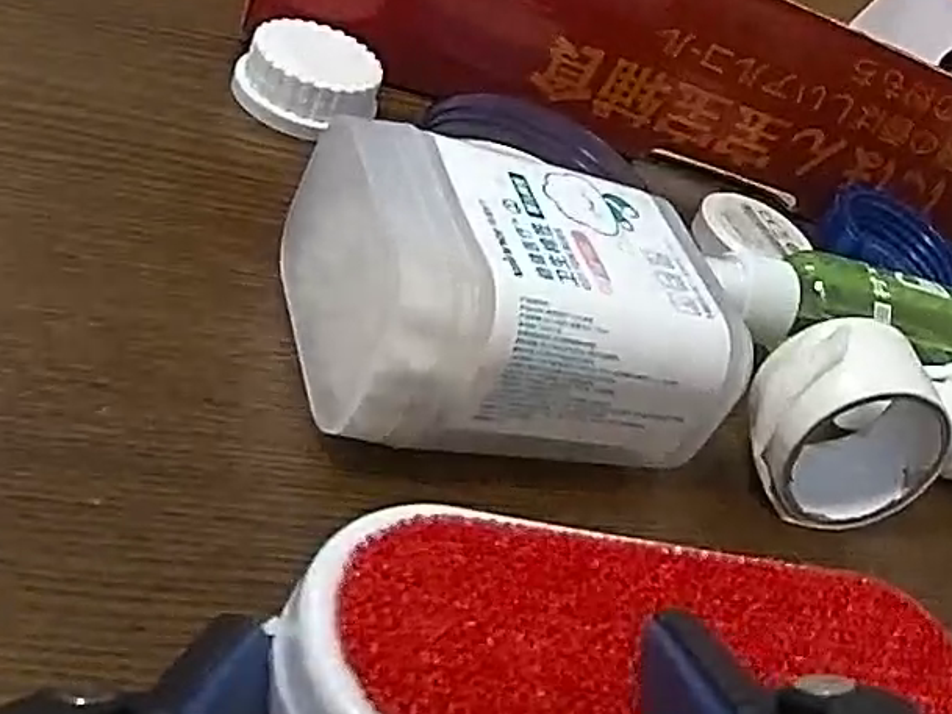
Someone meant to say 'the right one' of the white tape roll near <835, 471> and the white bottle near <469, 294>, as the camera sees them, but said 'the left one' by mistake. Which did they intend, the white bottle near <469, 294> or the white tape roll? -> The white tape roll.
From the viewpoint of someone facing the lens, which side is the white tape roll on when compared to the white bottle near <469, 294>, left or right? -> Left.
